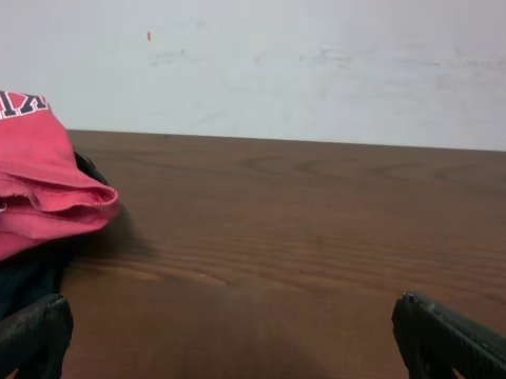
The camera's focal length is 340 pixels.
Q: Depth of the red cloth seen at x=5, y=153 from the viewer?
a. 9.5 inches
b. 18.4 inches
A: a. 9.5 inches
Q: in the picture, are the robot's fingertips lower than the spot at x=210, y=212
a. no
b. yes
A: b. yes
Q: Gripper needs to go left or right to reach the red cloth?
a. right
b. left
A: b. left
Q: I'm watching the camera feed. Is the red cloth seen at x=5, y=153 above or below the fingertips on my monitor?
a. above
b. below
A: a. above
